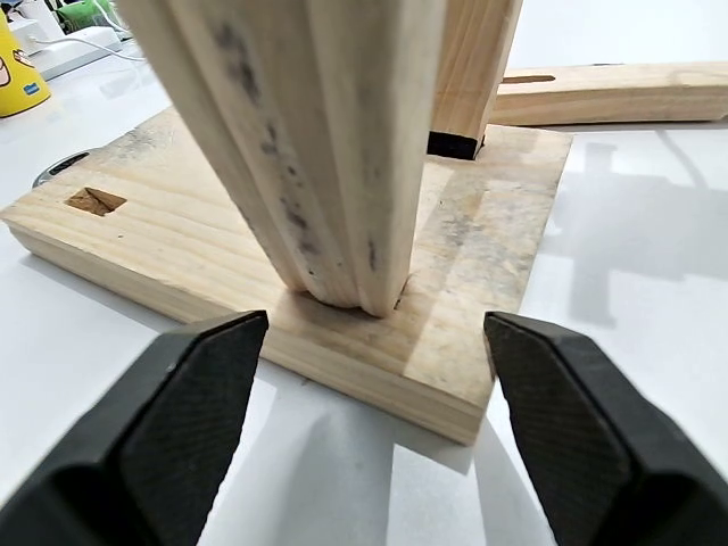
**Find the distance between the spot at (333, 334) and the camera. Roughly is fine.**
roughly 10 centimetres

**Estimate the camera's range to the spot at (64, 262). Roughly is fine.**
roughly 16 centimetres

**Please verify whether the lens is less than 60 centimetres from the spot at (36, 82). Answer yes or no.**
yes

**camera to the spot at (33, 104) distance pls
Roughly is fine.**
roughly 38 centimetres

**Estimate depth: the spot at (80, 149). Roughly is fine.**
roughly 27 centimetres

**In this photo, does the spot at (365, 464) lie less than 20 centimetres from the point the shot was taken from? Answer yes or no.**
yes

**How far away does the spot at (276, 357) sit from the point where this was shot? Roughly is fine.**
roughly 12 centimetres

